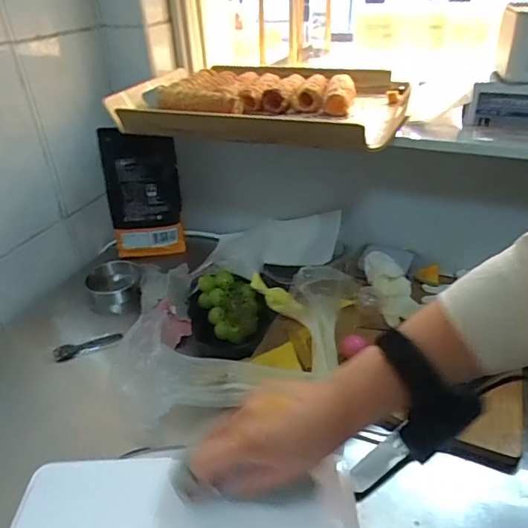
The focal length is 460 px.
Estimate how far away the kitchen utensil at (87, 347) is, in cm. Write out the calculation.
Opposite edges: (53, 357), (122, 334)
Actual span ≈ 11.6 cm
Apparent span = √((122 − 53)² + (357 − 334)²) = 73 px
Depth = focal length × actual span ÷ apparent span = 460 × 11.6 ÷ 73 = 73.1 cm
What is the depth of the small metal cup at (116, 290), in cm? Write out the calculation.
Opposite edges: (85, 285), (139, 285)
Actual span ≈ 10.1 cm
Apparent span = 139 − 85 = 54 px
Depth = focal length × actual span ÷ apparent span = 460 × 10.1 ÷ 54 = 86.0 cm
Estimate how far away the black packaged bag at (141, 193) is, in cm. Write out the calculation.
Opposite edges: (115, 127), (136, 257)
Actual span ≈ 25.6 cm
Apparent span = √((136 − 115)² + (257 − 127)²) = 132 px
Depth = focal length × actual span ÷ apparent span = 460 × 25.6 ÷ 132 = 89.2 cm
